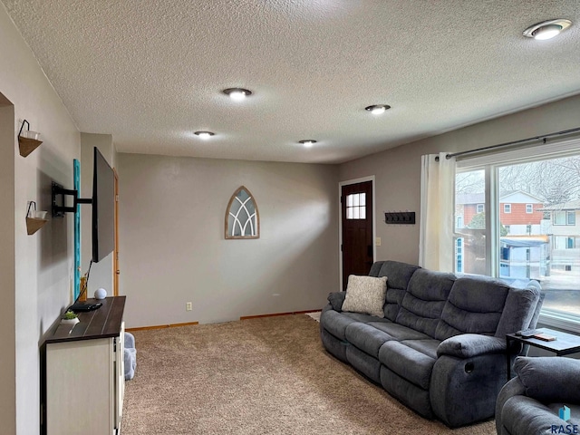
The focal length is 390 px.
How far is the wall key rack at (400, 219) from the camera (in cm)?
483.2
